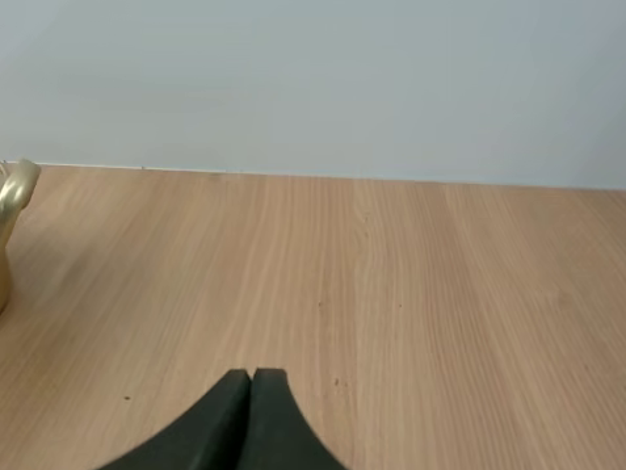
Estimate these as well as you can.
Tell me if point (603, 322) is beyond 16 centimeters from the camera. yes
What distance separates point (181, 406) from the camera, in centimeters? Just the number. 26.1
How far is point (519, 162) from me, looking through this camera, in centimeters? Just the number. 46.9
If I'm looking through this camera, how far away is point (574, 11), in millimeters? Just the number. 399
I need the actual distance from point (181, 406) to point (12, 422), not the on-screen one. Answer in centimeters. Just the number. 8.4
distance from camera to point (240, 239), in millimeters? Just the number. 395
